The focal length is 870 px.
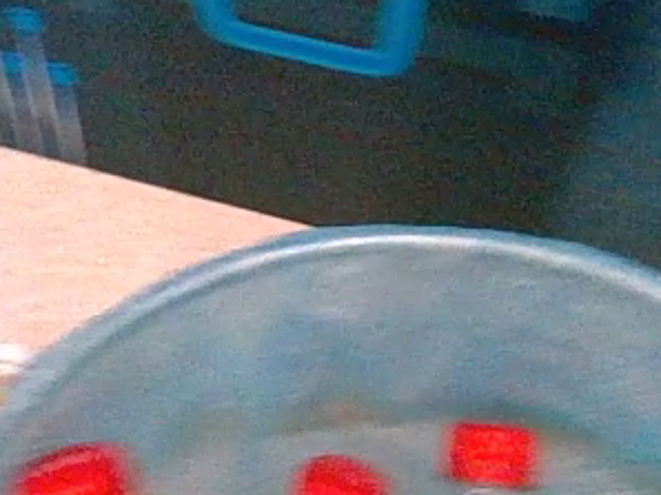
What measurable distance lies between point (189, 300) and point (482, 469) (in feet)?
0.370

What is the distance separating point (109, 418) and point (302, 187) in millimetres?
388

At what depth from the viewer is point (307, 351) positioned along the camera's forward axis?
10.69 inches

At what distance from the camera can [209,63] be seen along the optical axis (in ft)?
1.842

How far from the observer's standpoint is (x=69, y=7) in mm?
562

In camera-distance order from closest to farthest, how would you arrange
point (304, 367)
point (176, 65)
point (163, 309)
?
point (163, 309), point (304, 367), point (176, 65)

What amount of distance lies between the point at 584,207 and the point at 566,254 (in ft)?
1.040

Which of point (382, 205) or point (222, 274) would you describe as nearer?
point (222, 274)

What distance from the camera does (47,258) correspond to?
0.605 meters

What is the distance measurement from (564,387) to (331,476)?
0.081 metres

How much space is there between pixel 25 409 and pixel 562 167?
403 mm

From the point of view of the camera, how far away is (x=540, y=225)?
22.72 inches

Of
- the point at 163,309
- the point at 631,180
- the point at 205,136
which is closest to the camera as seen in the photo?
the point at 163,309

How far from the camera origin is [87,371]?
22.5 cm

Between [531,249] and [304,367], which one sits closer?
[531,249]

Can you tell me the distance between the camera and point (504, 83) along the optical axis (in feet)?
1.670

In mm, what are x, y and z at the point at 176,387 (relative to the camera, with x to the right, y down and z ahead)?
(-46, 41, 255)

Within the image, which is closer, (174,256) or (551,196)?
(551,196)

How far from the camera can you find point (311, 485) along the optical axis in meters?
0.280

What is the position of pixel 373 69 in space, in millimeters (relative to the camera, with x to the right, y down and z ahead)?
(26, -107, 529)

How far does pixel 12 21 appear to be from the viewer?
1.915 ft

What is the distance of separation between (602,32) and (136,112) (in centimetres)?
31.6

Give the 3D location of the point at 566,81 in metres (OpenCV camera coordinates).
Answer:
(0.133, -0.094, 0.496)
